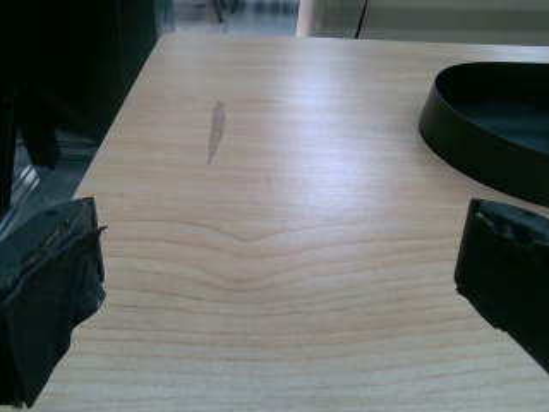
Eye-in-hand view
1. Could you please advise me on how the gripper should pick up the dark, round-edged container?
I'd suggest gently pinching its raised rim with one finger on each side of the wall, then lifting it slowly and keeping it level.
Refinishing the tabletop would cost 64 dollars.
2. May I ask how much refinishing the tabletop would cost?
Refinishing the tabletop would cost 64 dollars.
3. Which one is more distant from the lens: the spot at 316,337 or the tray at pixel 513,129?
tray at pixel 513,129
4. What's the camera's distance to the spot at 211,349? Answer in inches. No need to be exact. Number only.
5
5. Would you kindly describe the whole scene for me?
The photo looks across a light wood-grain tabletop, with two dark gripper fingers at the left and right edges. A dark, shallow container with a curved rim is partly in view on the right, and there is a greyish mark on the surface towards the upper left. The rest of the tabletop is mostly clear.
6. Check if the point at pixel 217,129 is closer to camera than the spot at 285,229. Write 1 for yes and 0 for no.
0
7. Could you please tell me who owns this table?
Sorry, the photo can't tell me that.
